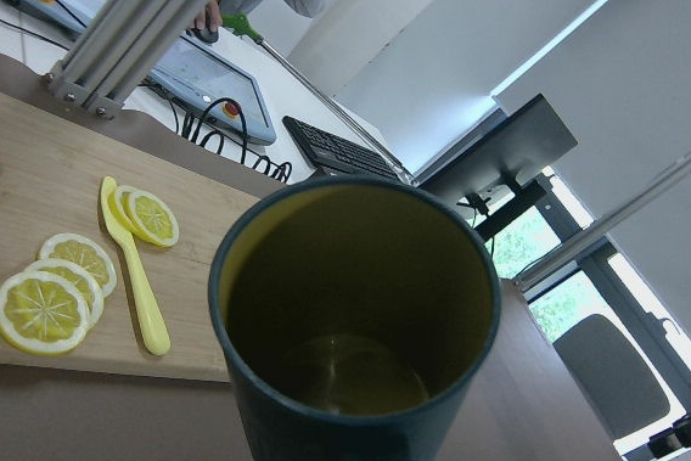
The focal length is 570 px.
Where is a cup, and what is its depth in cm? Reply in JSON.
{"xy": [357, 315], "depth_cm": 21.8}
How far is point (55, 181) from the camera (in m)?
0.447
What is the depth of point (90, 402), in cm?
36.9
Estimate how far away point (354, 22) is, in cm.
249.6
